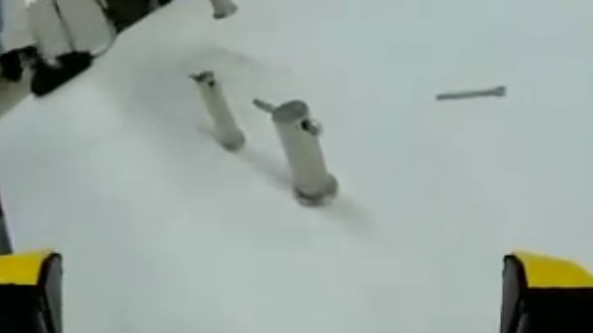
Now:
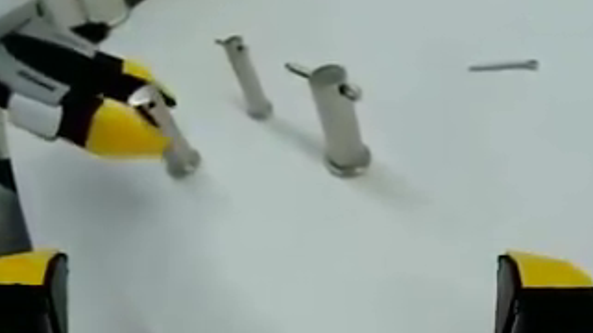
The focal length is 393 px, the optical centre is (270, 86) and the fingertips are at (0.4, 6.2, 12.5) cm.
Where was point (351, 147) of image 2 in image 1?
[317, 178]
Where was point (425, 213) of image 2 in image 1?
[393, 239]
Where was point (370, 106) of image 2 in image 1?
[334, 137]
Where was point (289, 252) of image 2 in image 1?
[258, 277]
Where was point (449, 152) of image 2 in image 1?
[414, 181]
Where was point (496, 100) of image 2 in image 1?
[464, 126]
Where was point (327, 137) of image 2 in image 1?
[293, 169]
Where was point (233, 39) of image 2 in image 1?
[206, 75]
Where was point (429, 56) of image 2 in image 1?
[397, 86]
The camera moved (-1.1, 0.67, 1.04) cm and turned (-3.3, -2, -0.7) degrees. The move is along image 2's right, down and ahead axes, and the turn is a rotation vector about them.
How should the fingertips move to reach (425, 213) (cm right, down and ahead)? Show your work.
In image 1: (393, 239)
Lens distortion: too large to triangulate
Estimated depth ≈ 18.1 cm
Right of the camera ≈ 7.9 cm
Down from the camera ≈ 6.4 cm
Offset = (right, down, depth) - fingertips = (7.9, 6.4, 18.1) - (0.4, 6.2, 12.5) = (7.5, 0.2, 5.6) cm
Between the fingers? no
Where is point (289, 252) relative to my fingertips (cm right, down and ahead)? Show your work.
In image 1: (258, 277)
Lens distortion: too large to triangulate
Estimated depth ≈ 18.8 cm
Right of the camera ≈ 0.9 cm
Down from the camera ≈ 8.5 cm
Offset = (right, down, depth) - fingertips = (0.9, 8.5, 18.8) - (0.4, 6.2, 12.5) = (0.5, 2.3, 6.3) cm
Between the fingers? no
